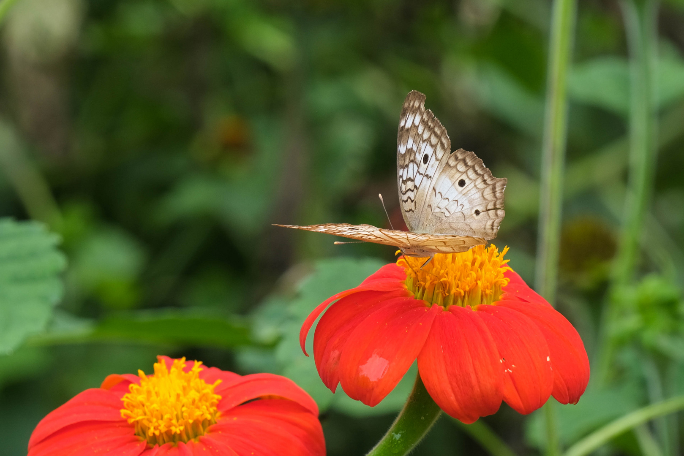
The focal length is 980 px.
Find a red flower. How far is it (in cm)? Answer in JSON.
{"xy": [449, 335], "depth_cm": 19.6}
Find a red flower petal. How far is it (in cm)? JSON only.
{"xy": [461, 366], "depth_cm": 19.0}
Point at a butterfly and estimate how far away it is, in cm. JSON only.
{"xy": [434, 193], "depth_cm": 24.5}
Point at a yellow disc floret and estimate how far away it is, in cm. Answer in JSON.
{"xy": [458, 277], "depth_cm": 21.4}
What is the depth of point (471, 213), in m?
0.232
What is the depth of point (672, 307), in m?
0.297
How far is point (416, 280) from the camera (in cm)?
21.7
